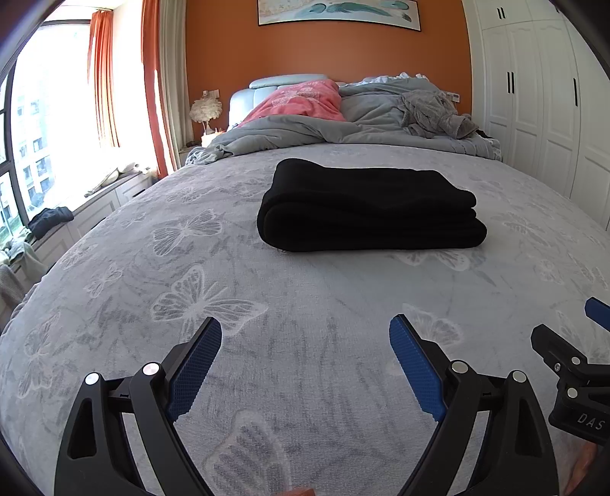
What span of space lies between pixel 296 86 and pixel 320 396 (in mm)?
1593

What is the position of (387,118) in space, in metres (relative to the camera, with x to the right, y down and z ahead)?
(0.477, -0.812, 1.172)

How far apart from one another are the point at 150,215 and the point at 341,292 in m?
0.417

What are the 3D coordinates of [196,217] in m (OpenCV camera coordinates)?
(-0.189, -0.066, 0.370)

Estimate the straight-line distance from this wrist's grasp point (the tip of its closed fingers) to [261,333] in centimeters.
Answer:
6.5

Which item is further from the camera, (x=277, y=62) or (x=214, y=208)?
(x=277, y=62)

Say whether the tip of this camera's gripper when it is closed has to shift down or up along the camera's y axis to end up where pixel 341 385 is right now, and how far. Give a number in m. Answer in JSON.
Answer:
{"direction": "down", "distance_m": 0.051}

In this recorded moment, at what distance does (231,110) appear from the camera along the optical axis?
5.055ft

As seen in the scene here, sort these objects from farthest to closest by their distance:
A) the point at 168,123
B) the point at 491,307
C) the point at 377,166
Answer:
the point at 168,123 > the point at 377,166 > the point at 491,307

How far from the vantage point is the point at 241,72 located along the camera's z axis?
1574 mm

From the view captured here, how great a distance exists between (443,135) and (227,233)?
1309 mm

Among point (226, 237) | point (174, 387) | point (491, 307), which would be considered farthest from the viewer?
point (226, 237)

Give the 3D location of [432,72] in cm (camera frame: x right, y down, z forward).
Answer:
(115.0, -167.9, 143.1)

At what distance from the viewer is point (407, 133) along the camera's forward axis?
1.107 m

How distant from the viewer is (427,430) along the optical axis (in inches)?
4.04

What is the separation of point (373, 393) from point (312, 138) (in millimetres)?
1058

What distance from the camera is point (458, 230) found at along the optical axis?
0.251 metres

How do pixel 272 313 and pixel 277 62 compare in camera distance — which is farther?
pixel 277 62

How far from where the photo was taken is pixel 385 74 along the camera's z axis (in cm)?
149.9

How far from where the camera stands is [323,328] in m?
0.181

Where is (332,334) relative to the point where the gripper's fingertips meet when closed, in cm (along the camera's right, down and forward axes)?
(2.0, 2.5, 4.5)

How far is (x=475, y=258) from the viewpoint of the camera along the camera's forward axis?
0.241 m

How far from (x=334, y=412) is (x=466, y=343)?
0.119 meters

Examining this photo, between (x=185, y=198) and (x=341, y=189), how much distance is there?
0.363m

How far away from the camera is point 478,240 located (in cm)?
25.4

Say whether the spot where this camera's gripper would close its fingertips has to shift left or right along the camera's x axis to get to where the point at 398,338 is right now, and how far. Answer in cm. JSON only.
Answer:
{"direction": "right", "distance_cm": 4.4}

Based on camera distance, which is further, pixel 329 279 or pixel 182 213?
pixel 182 213
